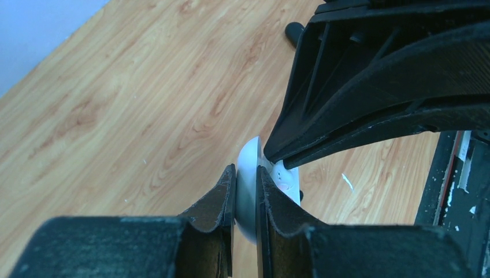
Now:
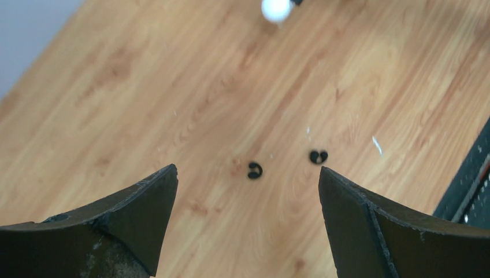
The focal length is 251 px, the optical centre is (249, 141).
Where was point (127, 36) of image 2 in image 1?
[95, 87]
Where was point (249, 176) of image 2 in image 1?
hidden
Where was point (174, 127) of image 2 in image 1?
[144, 176]
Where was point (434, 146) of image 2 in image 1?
[397, 178]
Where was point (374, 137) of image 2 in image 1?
[343, 174]
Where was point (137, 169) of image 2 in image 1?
hidden
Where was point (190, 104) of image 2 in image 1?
[161, 151]
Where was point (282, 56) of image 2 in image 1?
[251, 103]
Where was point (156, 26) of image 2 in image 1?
[126, 77]
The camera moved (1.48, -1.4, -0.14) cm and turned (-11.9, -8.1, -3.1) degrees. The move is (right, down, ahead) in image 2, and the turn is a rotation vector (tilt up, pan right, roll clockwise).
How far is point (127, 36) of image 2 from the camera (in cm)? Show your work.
Match in image 1: (95, 87)
Lens distortion: small
With the camera's turn undone = (95, 87) rotated by (11.9, 8.1, 3.1) degrees = (136, 28)
Disparity in x = 136 - 127 = 9 px, too small to triangulate
Depth by eye ≈ 45.4 cm
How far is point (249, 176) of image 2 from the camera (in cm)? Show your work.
Match in image 1: hidden, so can't triangulate
Depth by eye ≈ 38.3 cm
